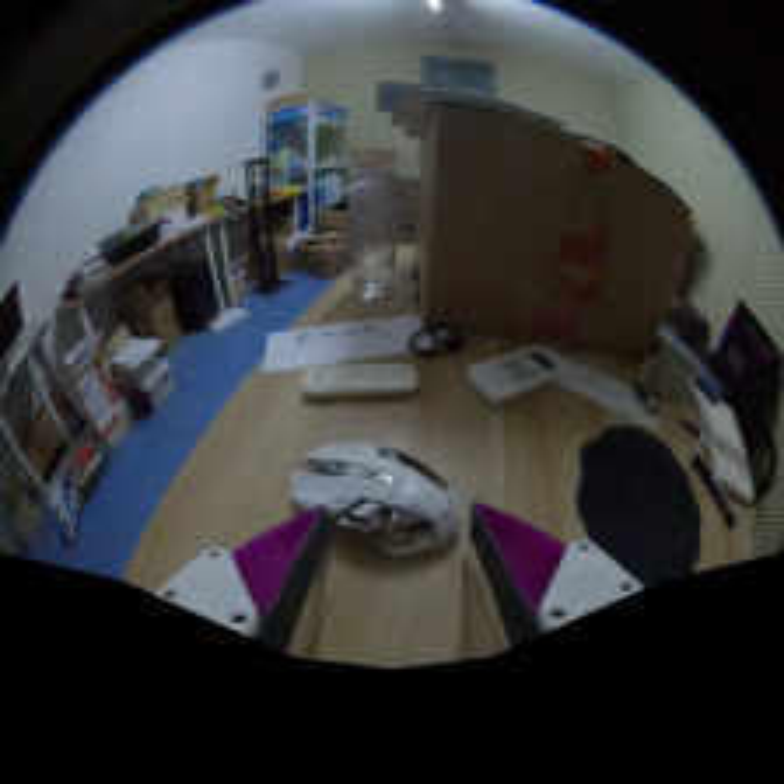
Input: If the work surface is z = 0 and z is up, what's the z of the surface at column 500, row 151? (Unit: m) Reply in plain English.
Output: Measured up from the work surface, the surface at column 500, row 151 is at 0.254 m.
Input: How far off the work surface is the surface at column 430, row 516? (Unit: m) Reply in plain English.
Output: The surface at column 430, row 516 is 0.035 m above the work surface.
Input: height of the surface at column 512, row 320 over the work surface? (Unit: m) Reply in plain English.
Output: Measured up from the work surface, the surface at column 512, row 320 is at 0.031 m.
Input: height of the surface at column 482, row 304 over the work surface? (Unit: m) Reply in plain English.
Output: Measured up from the work surface, the surface at column 482, row 304 is at 0.048 m.
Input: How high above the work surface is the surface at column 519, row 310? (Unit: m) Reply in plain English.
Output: The surface at column 519, row 310 is 0.047 m above the work surface.
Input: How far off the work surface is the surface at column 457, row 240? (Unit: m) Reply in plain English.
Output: Relative to the work surface, the height of the surface at column 457, row 240 is 0.131 m.
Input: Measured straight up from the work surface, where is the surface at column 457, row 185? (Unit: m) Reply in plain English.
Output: Relative to the work surface, the height of the surface at column 457, row 185 is 0.201 m.
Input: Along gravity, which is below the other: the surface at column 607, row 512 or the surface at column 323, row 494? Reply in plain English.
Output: The one that's lower is the surface at column 607, row 512.
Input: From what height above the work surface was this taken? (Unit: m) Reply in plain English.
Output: The camera is 0.216 m above the work surface.
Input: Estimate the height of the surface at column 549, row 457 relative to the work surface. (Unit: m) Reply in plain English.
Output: Relative to the work surface, the height of the surface at column 549, row 457 is 0.000 m.
